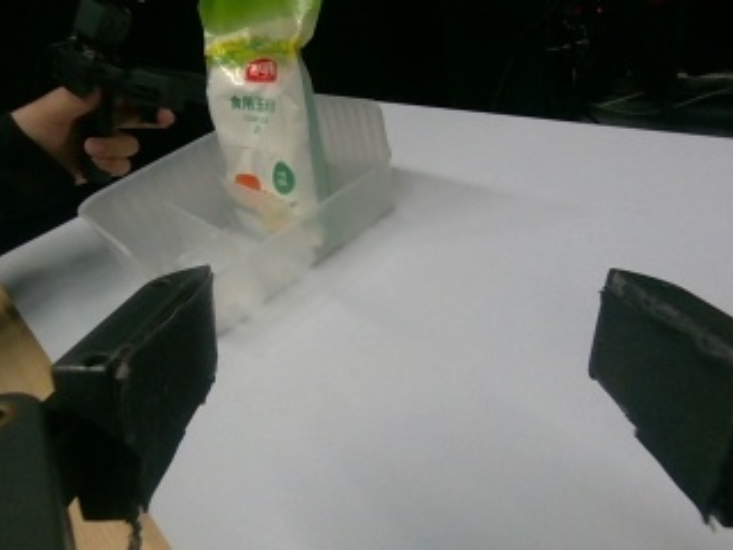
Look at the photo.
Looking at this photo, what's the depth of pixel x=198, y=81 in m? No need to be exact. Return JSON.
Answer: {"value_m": 0.44}
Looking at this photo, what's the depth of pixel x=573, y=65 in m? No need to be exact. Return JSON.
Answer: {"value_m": 1.89}
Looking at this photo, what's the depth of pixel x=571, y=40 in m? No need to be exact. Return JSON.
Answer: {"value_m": 1.84}
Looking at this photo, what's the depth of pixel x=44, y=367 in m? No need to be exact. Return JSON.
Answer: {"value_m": 0.39}
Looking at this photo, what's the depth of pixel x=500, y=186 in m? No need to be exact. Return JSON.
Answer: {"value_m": 0.44}
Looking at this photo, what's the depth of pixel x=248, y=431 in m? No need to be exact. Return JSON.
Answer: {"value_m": 0.29}
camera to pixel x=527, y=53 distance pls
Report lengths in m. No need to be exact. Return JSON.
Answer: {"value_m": 1.70}
